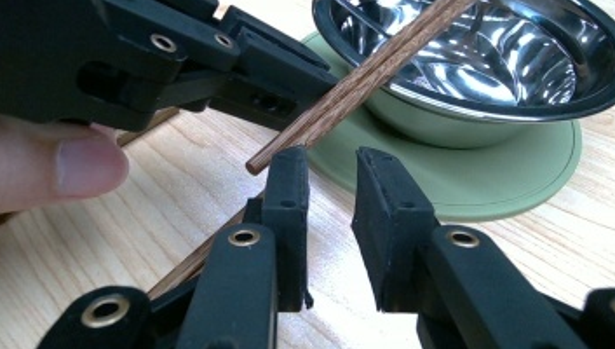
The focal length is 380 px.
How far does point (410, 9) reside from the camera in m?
0.214

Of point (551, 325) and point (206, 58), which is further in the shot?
point (206, 58)

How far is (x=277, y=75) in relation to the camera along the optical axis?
0.374ft

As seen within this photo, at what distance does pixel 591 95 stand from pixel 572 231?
0.193 ft

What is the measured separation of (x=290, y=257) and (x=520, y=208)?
13.0cm

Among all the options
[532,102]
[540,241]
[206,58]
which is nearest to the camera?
[206,58]

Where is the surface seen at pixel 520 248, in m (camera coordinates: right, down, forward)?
(0.086, 0.030, 0.155)

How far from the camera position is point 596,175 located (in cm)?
18.2

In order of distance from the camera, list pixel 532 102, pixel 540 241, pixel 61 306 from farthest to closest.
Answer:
pixel 532 102 > pixel 540 241 > pixel 61 306

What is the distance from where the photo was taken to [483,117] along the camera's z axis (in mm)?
127

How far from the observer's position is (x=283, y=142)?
108 millimetres

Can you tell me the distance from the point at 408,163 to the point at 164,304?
136 millimetres

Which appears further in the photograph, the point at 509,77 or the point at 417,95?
the point at 509,77

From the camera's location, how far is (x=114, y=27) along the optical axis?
0.245ft

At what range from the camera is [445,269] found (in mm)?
60

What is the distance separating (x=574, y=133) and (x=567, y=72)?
0.036 m

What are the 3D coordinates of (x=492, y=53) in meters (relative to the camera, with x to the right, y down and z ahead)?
(0.100, -0.066, 0.205)

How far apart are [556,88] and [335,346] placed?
5.89 inches

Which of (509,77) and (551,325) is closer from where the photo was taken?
(551,325)

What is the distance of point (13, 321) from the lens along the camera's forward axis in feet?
0.416

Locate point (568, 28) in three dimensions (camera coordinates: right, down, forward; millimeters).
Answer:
(126, -70, 183)

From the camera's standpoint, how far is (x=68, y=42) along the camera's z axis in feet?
0.236
